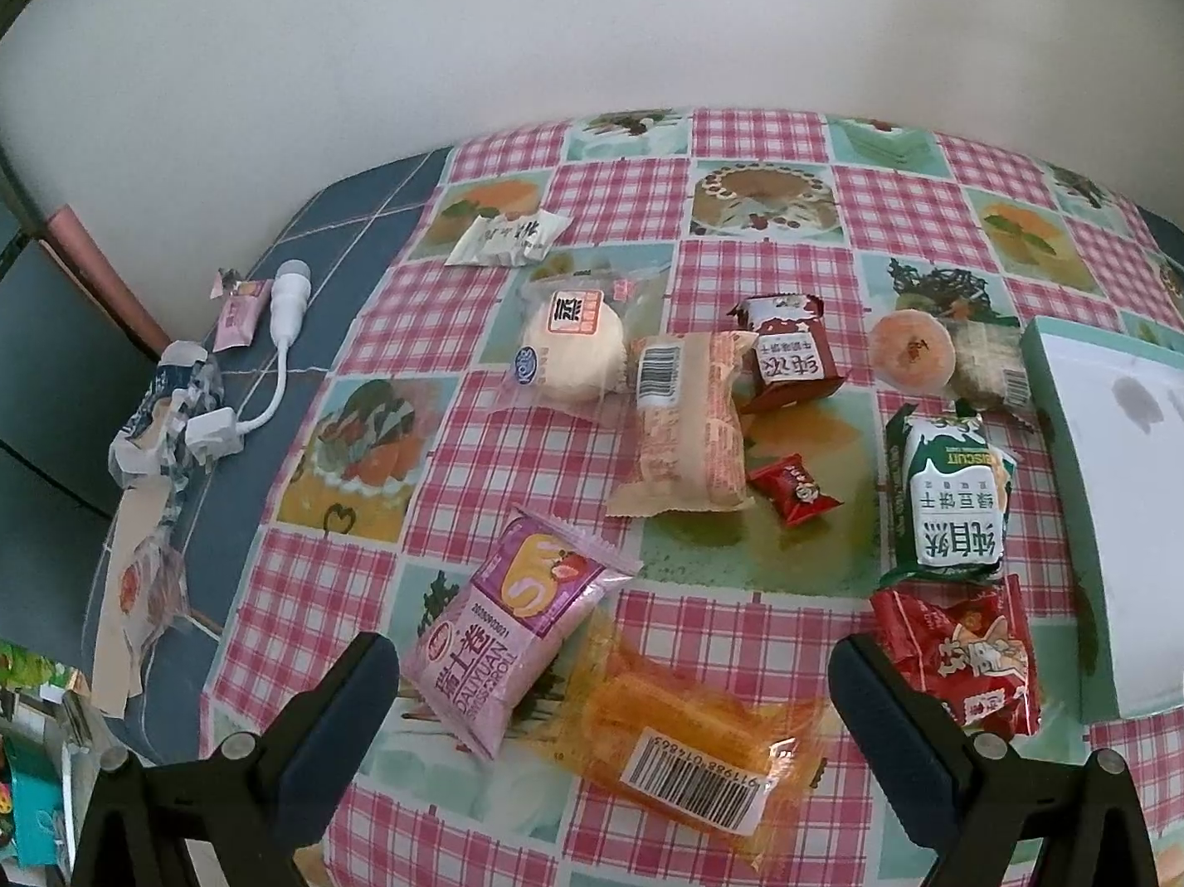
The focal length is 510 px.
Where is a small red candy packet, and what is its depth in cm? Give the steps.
Location: (785, 481)
Opposite edges: (771, 463), (814, 515)
Size in the image = √((814 - 771)² + (515 - 463)²) = 67 px
Actual size ≈ 3.6 cm
Distance from the camera = focal length · actual size / size in the image = 510 · 3.6 / 67 = 27.4 cm
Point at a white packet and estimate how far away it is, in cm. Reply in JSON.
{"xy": [494, 241], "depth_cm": 40.6}
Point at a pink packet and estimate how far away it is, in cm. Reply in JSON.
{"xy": [545, 574], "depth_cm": 24.6}
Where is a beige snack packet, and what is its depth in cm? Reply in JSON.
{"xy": [688, 451], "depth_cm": 25.6}
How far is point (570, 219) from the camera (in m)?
0.416
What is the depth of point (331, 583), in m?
0.299
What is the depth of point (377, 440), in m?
0.342
